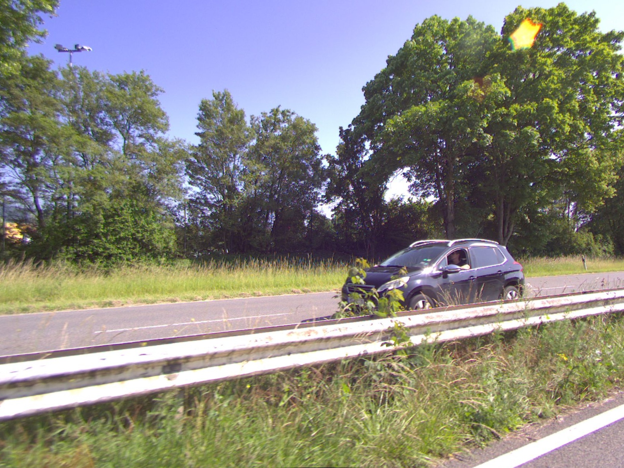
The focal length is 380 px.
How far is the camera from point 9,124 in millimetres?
20060

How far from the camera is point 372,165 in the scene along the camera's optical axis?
82.3ft

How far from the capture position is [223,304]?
1053 centimetres

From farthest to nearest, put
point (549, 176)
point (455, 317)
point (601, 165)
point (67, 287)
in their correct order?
1. point (549, 176)
2. point (601, 165)
3. point (67, 287)
4. point (455, 317)

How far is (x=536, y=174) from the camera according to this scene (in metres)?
28.0

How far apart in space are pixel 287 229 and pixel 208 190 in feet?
21.8

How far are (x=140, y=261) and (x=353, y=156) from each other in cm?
1620

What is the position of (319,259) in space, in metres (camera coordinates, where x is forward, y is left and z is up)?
(29.65, -0.60, -1.88)

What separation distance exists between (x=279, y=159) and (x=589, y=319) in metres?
23.8

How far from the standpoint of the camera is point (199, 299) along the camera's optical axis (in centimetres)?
1158

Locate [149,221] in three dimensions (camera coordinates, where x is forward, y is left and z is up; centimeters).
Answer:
(2317, 962, 69)

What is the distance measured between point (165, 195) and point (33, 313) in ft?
50.4

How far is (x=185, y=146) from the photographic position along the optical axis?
24.1 meters

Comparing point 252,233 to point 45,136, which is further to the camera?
point 252,233

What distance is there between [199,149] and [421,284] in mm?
20920

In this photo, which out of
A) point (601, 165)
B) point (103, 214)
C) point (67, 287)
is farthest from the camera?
point (601, 165)

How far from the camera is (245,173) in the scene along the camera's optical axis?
2460 centimetres

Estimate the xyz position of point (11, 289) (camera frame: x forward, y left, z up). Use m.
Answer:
(11.33, 8.64, -1.55)

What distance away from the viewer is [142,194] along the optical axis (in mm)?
24249

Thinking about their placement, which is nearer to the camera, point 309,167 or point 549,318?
point 549,318

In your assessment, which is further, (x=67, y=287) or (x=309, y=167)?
(x=309, y=167)

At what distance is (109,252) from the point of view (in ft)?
72.3

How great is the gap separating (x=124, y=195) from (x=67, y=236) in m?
3.80
